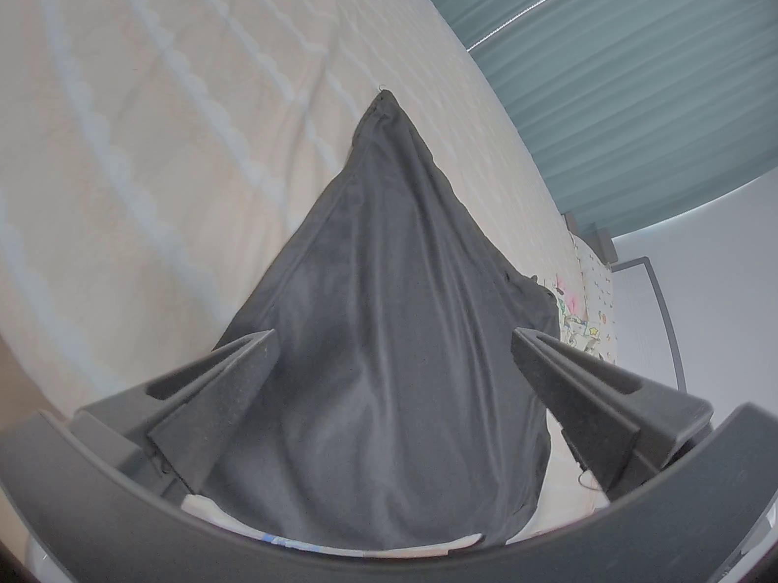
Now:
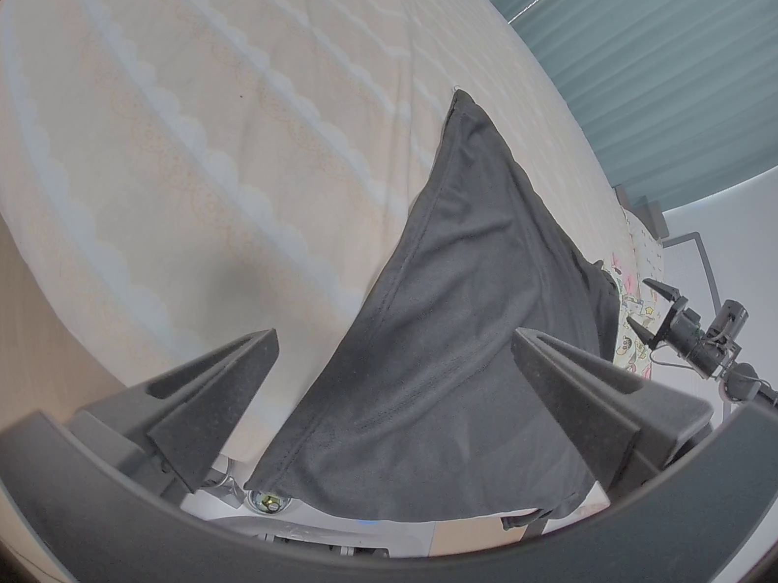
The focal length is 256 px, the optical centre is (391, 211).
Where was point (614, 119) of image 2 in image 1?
[565, 147]
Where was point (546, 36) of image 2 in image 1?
[506, 64]
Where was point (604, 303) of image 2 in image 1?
[539, 318]
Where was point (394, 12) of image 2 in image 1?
[327, 14]
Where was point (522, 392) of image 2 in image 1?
[425, 414]
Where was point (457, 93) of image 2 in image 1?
[382, 93]
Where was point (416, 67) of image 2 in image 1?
[336, 64]
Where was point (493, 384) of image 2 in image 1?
[381, 401]
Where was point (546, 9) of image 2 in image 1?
[504, 38]
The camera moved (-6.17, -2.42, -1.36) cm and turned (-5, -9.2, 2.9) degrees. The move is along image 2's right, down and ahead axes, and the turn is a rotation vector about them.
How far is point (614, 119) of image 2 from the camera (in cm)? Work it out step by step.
In image 1: (565, 147)
Lens distortion: too large to triangulate
Depth by eye ≈ 119.8 cm
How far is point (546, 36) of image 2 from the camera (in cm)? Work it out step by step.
In image 1: (506, 64)
Lens distortion: too large to triangulate
Depth by eye ≈ 109.8 cm
